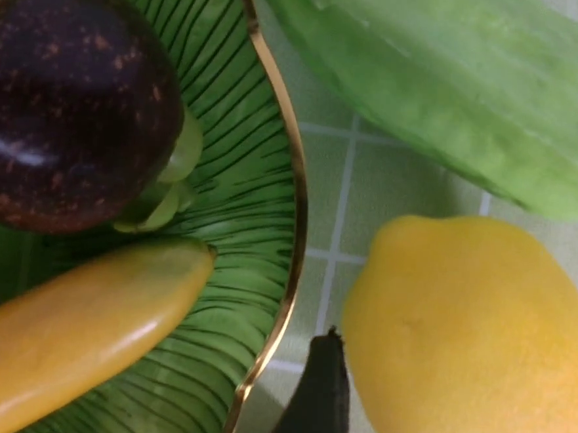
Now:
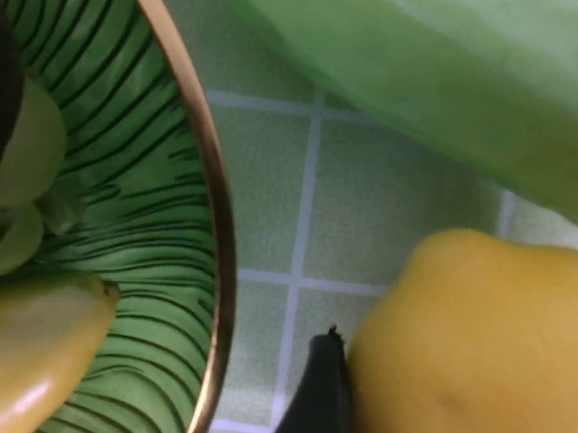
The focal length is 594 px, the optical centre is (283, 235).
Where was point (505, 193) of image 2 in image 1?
[483, 197]
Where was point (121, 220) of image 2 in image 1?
[221, 202]
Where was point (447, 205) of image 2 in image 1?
[443, 204]
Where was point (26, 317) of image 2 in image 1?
[161, 261]
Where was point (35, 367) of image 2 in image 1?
[167, 294]
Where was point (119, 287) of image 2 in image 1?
[217, 248]
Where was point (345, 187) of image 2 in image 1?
[371, 189]
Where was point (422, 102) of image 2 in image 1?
[429, 123]
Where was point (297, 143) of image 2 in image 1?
[338, 157]
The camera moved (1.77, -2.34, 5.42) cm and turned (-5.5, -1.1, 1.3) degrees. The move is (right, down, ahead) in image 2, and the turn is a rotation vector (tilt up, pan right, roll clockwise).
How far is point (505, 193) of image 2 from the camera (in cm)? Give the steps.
Same point in image 1: (483, 197)
Lens distortion: small
Without the rotation = (483, 197) rotated by (5.5, 1.1, -1.3) degrees = (497, 134)
Disparity in y = 134 − 193 = -59 px
Pixels from centre = 134 − 235 = -101 px
Depth = (focal length × move down − pixels from centre × move ahead) ÷ disparity = (594 × (-2.34) − (-101) × 5.42) ÷ (-59) = (-1389.96 − (-547.42)) ÷ (-59) = -842.54 ÷ (-59) = 14.3 cm
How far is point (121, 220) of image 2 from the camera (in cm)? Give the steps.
Same point in image 1: (221, 202)
Lens distortion: small
Without the rotation = (221, 202) rotated by (5.5, 1.1, -1.3) degrees = (231, 146)
Disparity in x = 231 − 121 = 110 px
Pixels from centre = 231 − 283 = -52 px
Depth = (focal length × move right − pixels from centre × move ahead) ÷ disparity = (594 × 1.77 − (-52) × 5.42) ÷ 110 = (1051.38 − (-281.84)) ÷ 110 = 1333.22 ÷ 110 = 12.1 cm
